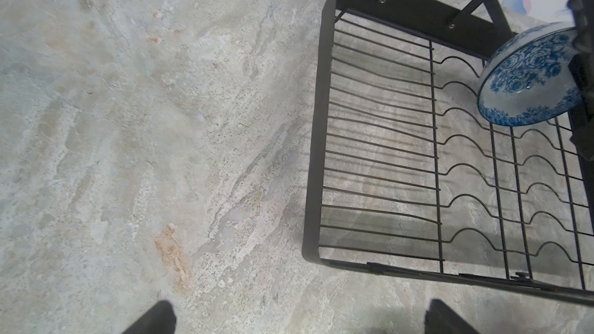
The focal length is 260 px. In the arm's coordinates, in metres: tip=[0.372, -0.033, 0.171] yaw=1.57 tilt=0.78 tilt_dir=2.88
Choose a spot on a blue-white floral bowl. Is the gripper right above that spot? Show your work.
Blue-white floral bowl: at (528, 90)
Where the gripper would land: (254, 272)
Offset right in the image ≈ 0.295 m
Offset up in the image ≈ 0.179 m
Image right, in the arm's axes = (cos(yaw), sin(yaw)) = (cos(1.57), sin(1.57)) = (0.001, 1.000)
Image up, in the arm's axes = (-sin(yaw), cos(yaw)) = (-1.000, 0.001)
Move = offset right × image right + offset up × image up = 0.295 × (0.001, 1.000) + 0.179 × (-1.000, 0.001) = (-0.179, 0.295) m
Goal = tip + move = (0.372, -0.033) + (-0.179, 0.295) = (0.193, 0.262) m
Distance to move = √((-0.179)² + 0.295²) = 0.345 m
Lined up (within 0.02 m)? 0.345 ≥ 0.02, so no
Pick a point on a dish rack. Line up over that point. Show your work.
Dish rack: at (443, 196)
Where the gripper would land: (254, 272)
Offset right in the image ≈ 0.228 m
Offset up in the image ≈ 0.075 m
Image right, in the arm's axes = (cos(yaw), sin(yaw)) = (cos(1.57), sin(1.57)) = (0.001, 1.000)
Image up, in the arm's axes = (-sin(yaw), cos(yaw)) = (-1.000, 0.001)
Move = offset right × image right + offset up × image up = 0.228 × (0.001, 1.000) + 0.075 × (-1.000, 0.001) = (-0.075, 0.228) m
Goal = tip + move = (0.372, -0.033) + (-0.075, 0.228) = (0.297, 0.195) m
Distance to move = √((-0.075)² + 0.228²) = 0.240 m
Lined up before moving (within 0.02 m)? 0.240 ≥ 0.02, so no
